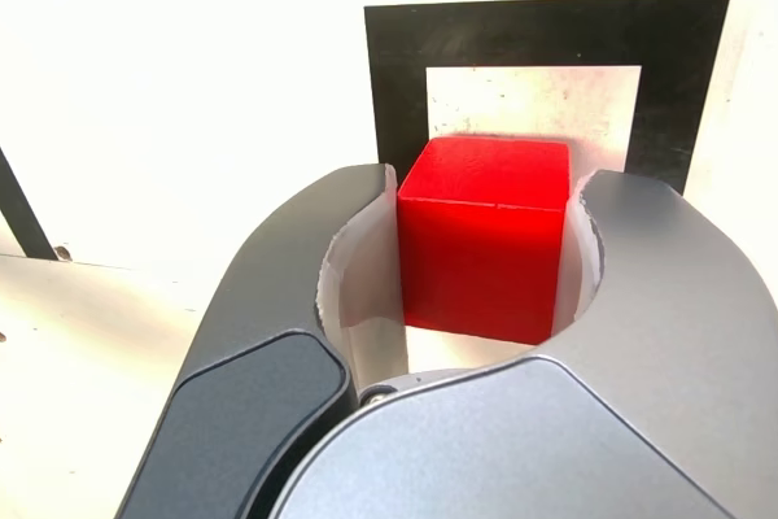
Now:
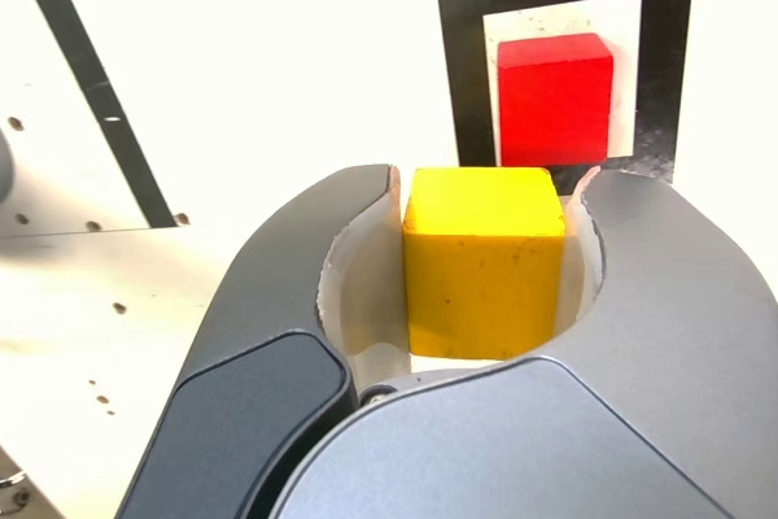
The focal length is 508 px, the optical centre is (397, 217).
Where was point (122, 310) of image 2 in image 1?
[1, 338]
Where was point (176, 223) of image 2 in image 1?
[56, 257]
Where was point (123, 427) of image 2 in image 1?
[12, 454]
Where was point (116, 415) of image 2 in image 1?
[3, 442]
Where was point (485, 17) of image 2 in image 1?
[428, 70]
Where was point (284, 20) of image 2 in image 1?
[171, 37]
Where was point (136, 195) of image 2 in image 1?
[7, 218]
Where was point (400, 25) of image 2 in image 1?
[316, 64]
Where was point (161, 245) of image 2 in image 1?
[39, 278]
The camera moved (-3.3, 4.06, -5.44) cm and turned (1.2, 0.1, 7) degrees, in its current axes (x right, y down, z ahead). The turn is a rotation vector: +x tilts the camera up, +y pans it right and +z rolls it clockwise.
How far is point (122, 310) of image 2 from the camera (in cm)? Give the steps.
In image 1: (1, 338)
Lens distortion: small
With the camera's turn undone = (1, 338) rotated by (-1.2, -0.1, -7) degrees = (16, 397)
Disparity in x = 16 - 122 = -106 px
Pixels from centre = 16 - 397 = -381 px
Depth = (focal length * move right - pixels from centre * move ahead) / disparity = (508 * (-3.3) - (-381) * (-5.44)) / (-106) = (-1676.4 - 2072.64) / (-106) = -3749.04 / (-106) = 35.4 cm
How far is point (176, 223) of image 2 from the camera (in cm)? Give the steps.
In image 1: (56, 257)
Lens distortion: small
With the camera's turn undone = (56, 257) rotated by (-1.2, -0.1, -7) degrees = (62, 309)
Disparity in x = 62 - 176 = -114 px
Pixels from centre = 62 - 397 = -335 px
Depth = (focal length * move right - pixels from centre * move ahead) / disparity = (508 * (-3.3) - (-335) * (-5.44)) / (-114) = (-1676.4 - 1822.4) / (-114) = -3498.8 / (-114) = 30.7 cm
